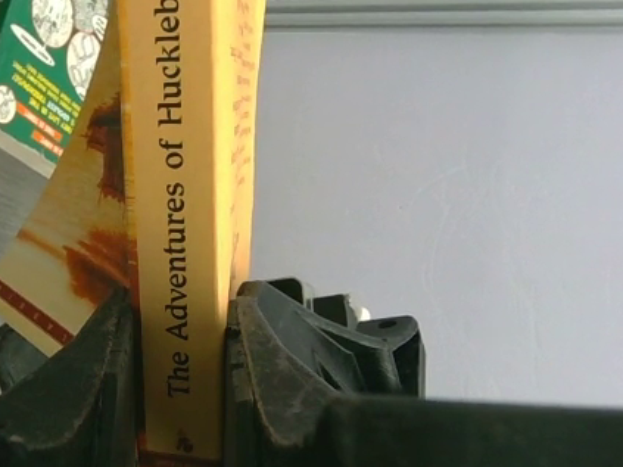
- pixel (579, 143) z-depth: 72.6 cm
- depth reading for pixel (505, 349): 68.4 cm
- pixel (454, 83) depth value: 76.6 cm
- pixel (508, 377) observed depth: 67.7 cm
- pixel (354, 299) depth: 71.9 cm
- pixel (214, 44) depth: 10.3 cm
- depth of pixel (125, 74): 10.4 cm
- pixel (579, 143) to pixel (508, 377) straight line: 25.5 cm
